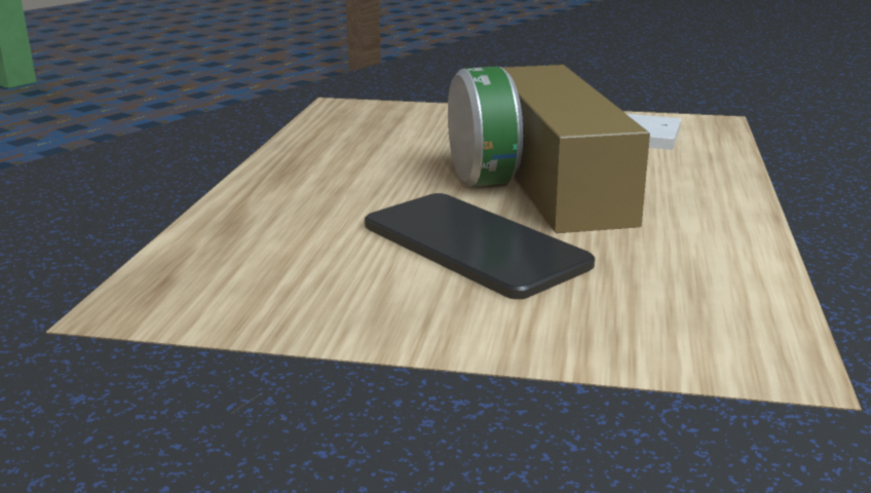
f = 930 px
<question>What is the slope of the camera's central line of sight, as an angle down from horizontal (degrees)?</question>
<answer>24 deg</answer>
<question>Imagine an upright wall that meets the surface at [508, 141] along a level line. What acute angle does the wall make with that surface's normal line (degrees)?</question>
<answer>88 deg</answer>
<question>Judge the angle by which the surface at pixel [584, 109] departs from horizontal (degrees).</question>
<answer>0 deg</answer>
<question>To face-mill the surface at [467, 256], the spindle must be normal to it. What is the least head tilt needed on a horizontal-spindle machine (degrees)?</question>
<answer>90 deg</answer>
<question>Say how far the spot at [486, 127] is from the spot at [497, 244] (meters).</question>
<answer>0.104 m</answer>
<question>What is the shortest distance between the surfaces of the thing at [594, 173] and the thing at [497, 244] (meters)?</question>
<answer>0.017 m</answer>
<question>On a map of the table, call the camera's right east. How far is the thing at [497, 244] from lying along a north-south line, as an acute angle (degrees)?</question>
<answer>40 deg</answer>
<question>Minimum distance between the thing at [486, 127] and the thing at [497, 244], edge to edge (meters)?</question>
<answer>0.024 m</answer>
